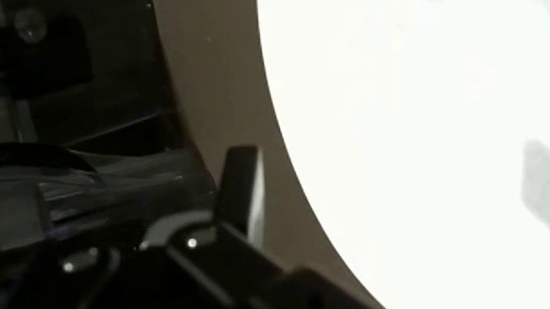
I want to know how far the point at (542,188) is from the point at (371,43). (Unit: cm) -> approx. 9.3 centimeters
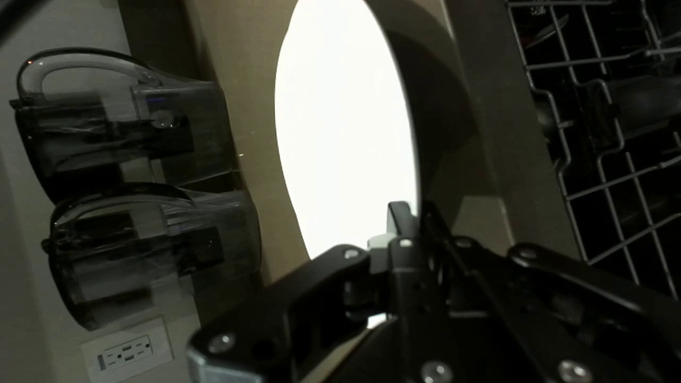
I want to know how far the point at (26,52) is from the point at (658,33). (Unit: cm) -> approx. 87.7 centimeters
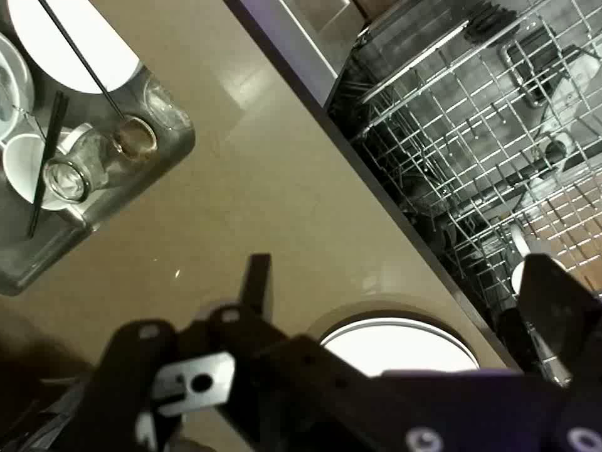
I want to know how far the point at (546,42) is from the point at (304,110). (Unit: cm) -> approx. 47.3 centimeters
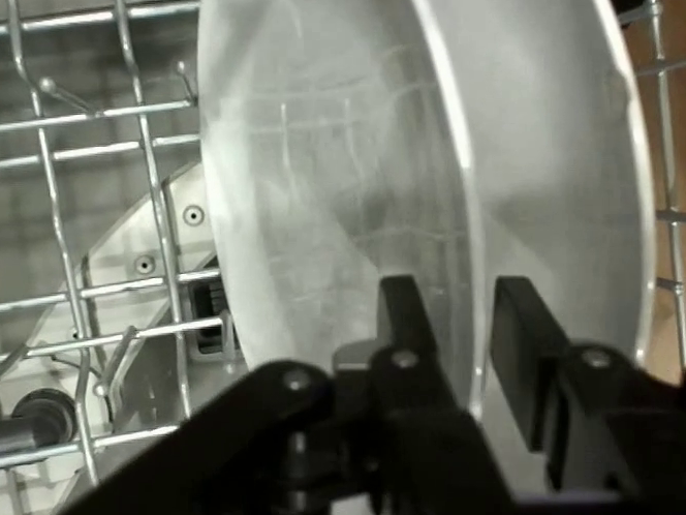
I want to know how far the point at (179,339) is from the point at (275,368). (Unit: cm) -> approx. 21.7 centimeters
